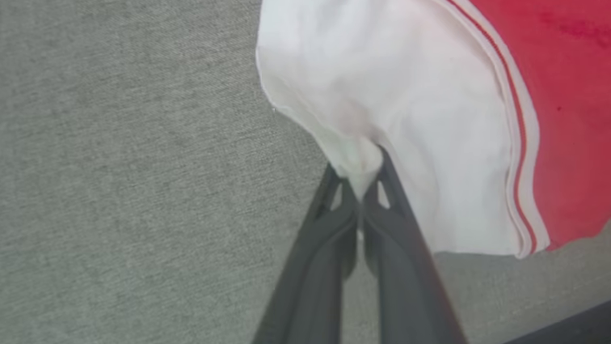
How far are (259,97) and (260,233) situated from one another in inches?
2.22

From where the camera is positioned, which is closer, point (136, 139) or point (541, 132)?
point (541, 132)

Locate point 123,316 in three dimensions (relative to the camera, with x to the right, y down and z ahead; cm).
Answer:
(-7.1, 5.7, 17.7)

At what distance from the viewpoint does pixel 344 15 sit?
0.512 ft

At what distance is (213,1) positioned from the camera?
0.173 metres

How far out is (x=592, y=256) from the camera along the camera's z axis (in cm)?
17.1

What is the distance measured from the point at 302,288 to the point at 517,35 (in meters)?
0.148

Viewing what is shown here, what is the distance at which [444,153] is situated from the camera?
156 mm

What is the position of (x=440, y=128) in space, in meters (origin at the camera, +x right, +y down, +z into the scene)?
(0.055, -0.018, 0.156)

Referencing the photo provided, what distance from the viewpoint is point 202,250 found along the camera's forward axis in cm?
17.4

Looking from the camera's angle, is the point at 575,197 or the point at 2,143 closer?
the point at 575,197

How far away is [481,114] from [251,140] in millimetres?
96

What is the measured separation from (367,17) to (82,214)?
0.460 ft

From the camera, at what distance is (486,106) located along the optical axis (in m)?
0.153

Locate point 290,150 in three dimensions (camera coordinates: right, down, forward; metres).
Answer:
(-0.006, -0.009, 0.170)

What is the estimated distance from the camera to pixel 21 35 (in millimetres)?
181

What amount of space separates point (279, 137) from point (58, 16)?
108mm

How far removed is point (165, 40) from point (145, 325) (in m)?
0.117

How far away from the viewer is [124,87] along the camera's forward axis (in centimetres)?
17.6

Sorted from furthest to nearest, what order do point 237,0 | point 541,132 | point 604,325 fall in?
point 604,325 > point 237,0 > point 541,132

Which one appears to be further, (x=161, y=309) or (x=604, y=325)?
(x=604, y=325)

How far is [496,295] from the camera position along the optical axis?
174mm

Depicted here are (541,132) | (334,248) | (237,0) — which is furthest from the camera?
(237,0)
